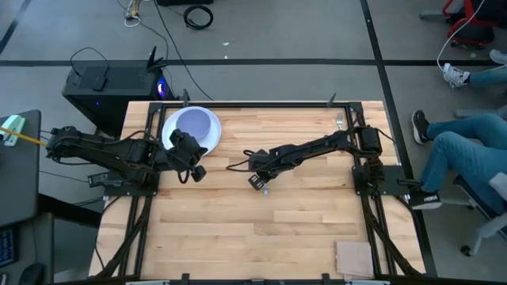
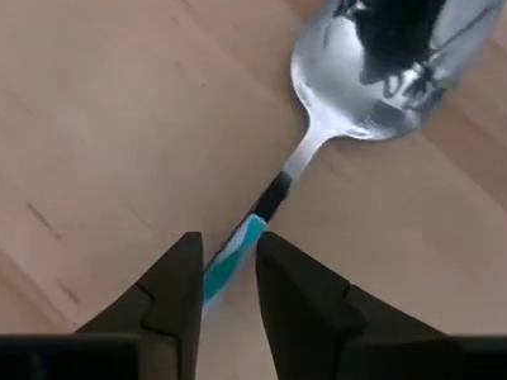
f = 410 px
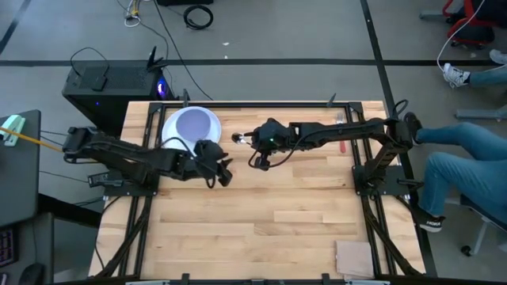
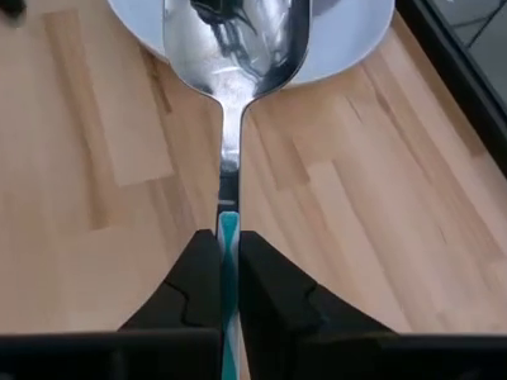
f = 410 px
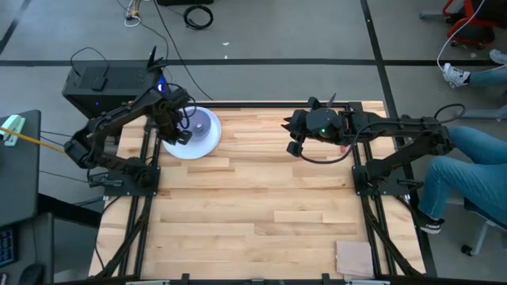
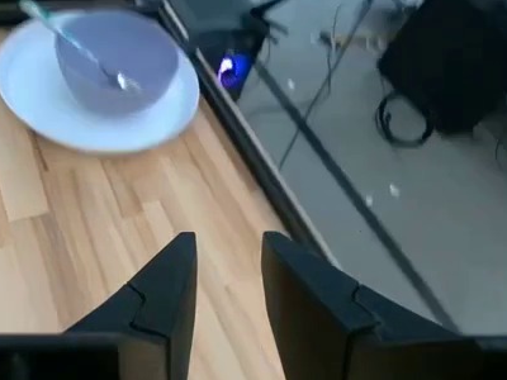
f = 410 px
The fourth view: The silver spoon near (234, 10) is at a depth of one hundred eleven millimetres.
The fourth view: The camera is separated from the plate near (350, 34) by three hundred fifty-eight millimetres.
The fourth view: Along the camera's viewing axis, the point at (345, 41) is three hundred fifty-four millimetres out.
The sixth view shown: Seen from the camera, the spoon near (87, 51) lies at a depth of four hundred seventy-nine millimetres.
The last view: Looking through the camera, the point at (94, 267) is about three hundred ninety-five millimetres away.
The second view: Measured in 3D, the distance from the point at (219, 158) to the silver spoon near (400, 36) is fifty-one millimetres.
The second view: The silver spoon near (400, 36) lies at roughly ninety-seven millimetres from the camera.
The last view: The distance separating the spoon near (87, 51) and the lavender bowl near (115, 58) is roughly fifty-two millimetres.
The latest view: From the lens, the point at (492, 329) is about one thousand seven hundred six millimetres away.
